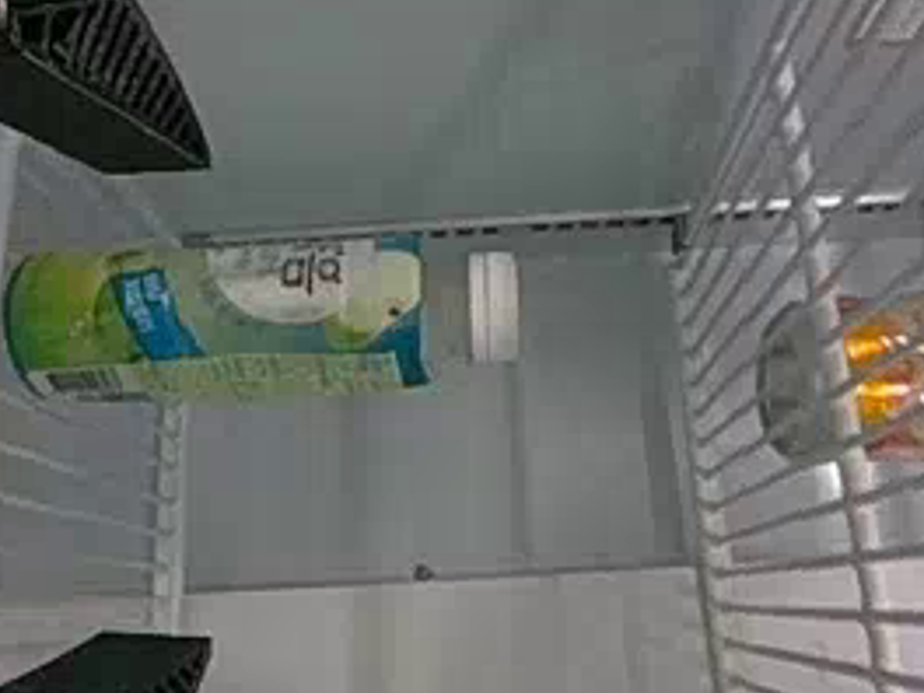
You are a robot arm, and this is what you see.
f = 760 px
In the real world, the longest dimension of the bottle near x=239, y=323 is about 17.4 centimetres.
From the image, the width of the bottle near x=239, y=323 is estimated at 5.3 centimetres.
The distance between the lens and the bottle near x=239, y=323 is 25.6 centimetres.
